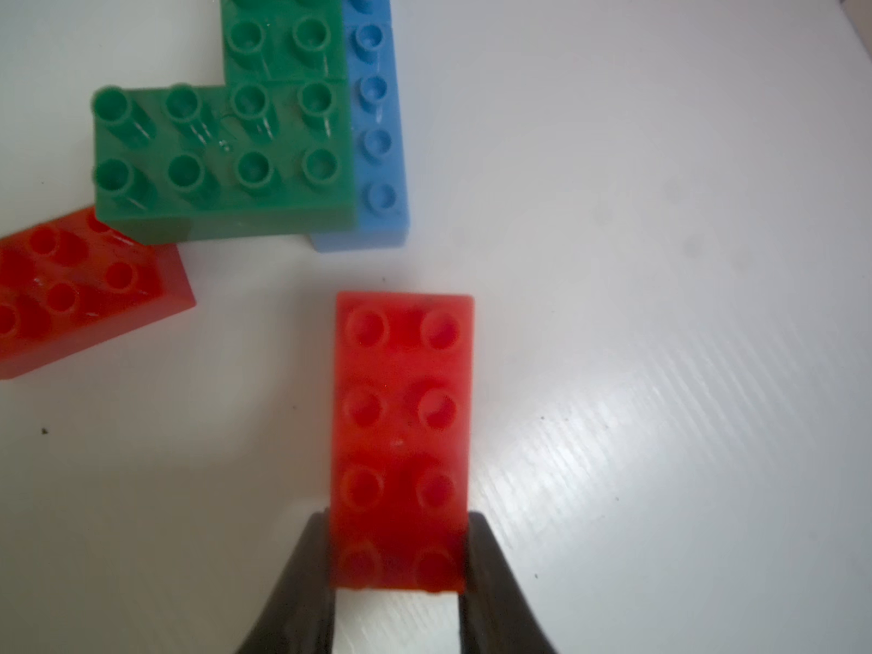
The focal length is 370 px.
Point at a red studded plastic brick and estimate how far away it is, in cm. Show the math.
Position in the image: (404, 337)
Opposite edges: (332, 439), (468, 444)
Span in the image = √((468 − 332)² + (444 − 439)²) = 136 px
Real span ≈ 3.1 cm
Distance = focal length × real span / span in the image = 370 × 3.1 / 136 = 8.4 cm
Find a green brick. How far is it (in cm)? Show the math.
Position in the image: (215, 162)
Opposite edges: (95, 167), (353, 156)
Span in the image = √((353 − 95)² + (167 − 156)²) = 258 px
Real span ≈ 6.2 cm
Distance = focal length × real span / span in the image = 370 × 6.2 / 258 = 8.9 cm
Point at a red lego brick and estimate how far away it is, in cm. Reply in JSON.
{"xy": [59, 287], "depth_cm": 10.3}
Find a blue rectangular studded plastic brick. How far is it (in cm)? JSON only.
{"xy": [382, 210], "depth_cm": 10.9}
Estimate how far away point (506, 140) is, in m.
0.136
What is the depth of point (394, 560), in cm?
8.2
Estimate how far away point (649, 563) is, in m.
0.128
